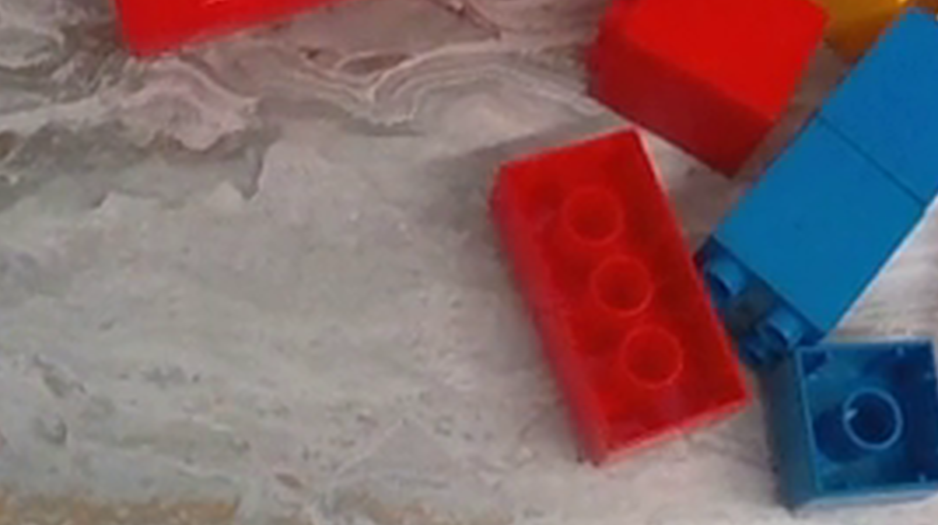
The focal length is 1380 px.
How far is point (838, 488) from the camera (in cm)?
28.2
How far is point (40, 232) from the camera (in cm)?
28.3
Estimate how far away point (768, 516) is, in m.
0.297
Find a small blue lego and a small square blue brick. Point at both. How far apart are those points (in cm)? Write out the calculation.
Small blue lego: pixel (820, 225), depth ≈ 28.6 cm
Small square blue brick: pixel (922, 103), depth ≈ 30.1 cm
Offset in the image plane ≈ 3.7 cm
Depth offset = 30.1 - 28.6 = 1.5 cm
Distance = √(offset in the image plane² + depth offset²) = √(3.7² + 1.5²) = 4.0 cm
